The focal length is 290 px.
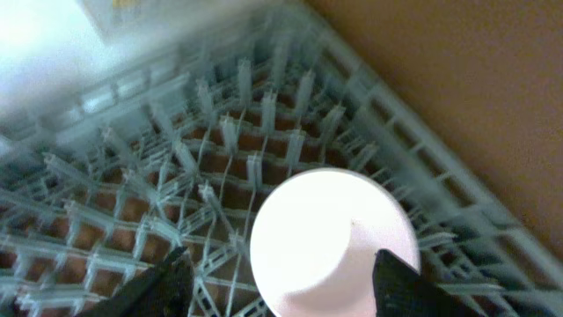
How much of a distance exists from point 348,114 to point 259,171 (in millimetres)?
144

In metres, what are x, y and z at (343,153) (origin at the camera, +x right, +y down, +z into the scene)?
(0.083, -0.005, 0.370)

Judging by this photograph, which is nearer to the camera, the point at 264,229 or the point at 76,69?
the point at 264,229

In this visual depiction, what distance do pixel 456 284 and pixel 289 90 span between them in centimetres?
30.8

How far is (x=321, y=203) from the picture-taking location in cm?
24.9

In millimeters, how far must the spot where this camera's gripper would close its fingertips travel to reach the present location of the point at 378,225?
162

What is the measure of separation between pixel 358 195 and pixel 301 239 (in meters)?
0.06

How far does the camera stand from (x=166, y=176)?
0.35 meters

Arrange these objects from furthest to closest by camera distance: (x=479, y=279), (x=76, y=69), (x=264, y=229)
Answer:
(x=479, y=279) > (x=76, y=69) > (x=264, y=229)

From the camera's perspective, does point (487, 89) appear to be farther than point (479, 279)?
No

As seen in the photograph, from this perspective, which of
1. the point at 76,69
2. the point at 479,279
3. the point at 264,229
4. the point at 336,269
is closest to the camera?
the point at 264,229

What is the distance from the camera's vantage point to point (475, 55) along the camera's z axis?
0.25m

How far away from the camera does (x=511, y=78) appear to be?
0.23m

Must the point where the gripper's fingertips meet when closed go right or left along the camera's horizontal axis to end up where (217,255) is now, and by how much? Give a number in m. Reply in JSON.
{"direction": "left", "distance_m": 0.067}

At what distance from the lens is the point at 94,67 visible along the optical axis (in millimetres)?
294

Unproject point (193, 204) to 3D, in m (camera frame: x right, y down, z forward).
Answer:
(-0.099, 0.055, 0.333)

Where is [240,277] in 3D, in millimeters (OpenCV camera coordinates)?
(-41, 129, 305)

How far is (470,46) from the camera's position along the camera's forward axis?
0.25 metres

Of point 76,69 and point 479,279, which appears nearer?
point 76,69

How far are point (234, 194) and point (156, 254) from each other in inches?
4.22

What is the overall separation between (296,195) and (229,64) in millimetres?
221

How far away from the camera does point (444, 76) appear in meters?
0.28

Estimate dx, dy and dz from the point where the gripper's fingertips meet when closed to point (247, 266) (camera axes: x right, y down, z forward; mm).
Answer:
(-34, 84, 216)

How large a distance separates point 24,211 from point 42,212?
0.70 inches

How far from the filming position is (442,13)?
25.4 cm

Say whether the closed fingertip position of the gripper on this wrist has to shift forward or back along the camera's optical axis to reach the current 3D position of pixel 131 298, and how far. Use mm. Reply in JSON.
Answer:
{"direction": "back", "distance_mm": 34}

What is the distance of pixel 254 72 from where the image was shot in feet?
1.29
